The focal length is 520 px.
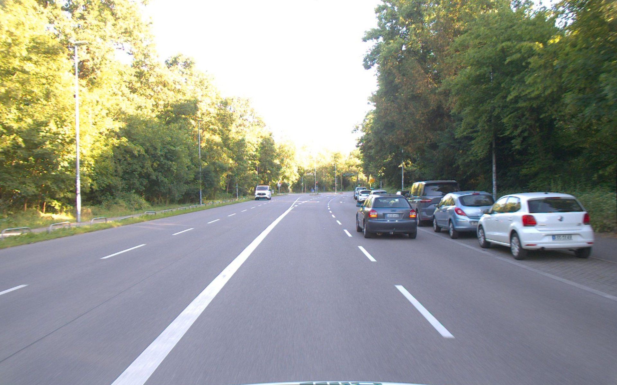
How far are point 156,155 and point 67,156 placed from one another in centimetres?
1270

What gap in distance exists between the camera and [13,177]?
25.8 meters

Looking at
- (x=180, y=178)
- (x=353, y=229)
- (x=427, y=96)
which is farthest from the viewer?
(x=180, y=178)

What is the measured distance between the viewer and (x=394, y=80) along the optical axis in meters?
38.8

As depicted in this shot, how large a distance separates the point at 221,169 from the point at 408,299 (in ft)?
173

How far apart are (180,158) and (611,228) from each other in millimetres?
34262

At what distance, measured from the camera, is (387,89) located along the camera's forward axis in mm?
40717

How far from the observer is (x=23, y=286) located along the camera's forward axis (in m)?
8.16

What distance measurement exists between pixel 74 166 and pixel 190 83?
2905cm

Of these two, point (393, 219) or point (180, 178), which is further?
point (180, 178)

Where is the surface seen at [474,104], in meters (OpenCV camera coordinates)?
(7.53, -3.80, 24.29)

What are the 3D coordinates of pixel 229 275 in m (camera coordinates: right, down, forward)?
(-1.50, 1.48, 9.30)

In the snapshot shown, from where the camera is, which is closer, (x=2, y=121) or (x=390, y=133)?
(x=2, y=121)

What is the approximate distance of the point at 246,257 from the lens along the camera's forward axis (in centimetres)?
1174

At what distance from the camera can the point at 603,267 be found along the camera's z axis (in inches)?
408

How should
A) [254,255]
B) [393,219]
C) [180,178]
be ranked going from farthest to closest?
[180,178] > [393,219] > [254,255]

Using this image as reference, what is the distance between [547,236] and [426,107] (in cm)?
2533

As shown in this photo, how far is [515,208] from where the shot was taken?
40.4ft

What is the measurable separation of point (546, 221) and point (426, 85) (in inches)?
1007

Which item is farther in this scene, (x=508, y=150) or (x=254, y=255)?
(x=508, y=150)

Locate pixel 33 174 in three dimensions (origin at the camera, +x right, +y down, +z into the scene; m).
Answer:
(-14.64, -0.73, 27.11)

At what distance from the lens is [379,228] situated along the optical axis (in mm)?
15731

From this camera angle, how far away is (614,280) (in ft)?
29.6
